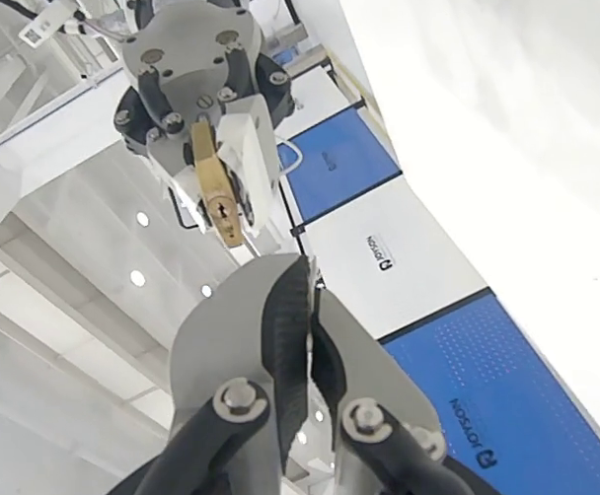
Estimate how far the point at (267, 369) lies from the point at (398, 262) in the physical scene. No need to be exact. Approx. 312 cm
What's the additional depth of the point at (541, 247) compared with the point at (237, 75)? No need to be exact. Approx. 14 cm
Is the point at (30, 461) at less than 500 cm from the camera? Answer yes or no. Yes
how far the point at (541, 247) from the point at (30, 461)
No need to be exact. Approx. 426 cm
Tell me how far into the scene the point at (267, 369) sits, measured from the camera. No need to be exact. Approx. 10 cm
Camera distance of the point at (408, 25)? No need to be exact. Approx. 44 cm
